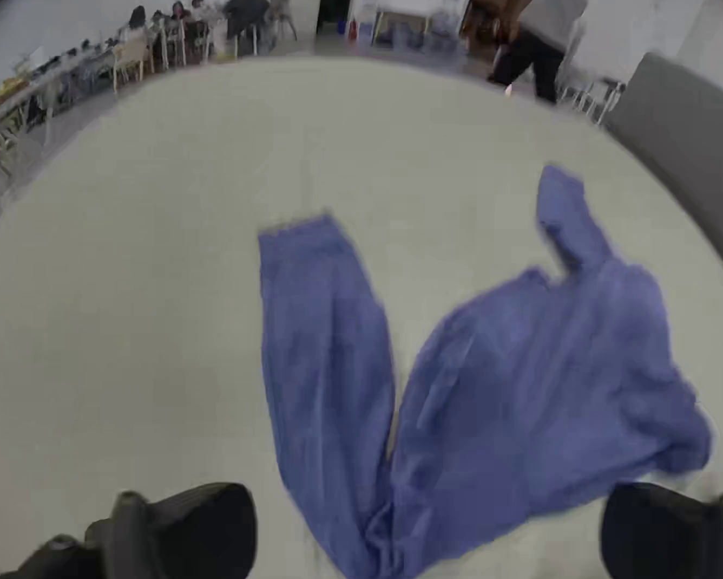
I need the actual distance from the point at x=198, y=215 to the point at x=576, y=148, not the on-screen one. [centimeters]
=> It comes to 96.3 centimeters.
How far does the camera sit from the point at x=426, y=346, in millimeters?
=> Close to 248 millimeters.
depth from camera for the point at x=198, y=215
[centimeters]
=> Depth: 34.3 centimeters.
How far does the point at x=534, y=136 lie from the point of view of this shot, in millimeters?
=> 680 millimeters or so.
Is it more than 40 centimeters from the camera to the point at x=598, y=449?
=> nope
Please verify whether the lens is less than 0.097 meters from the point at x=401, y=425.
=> nope
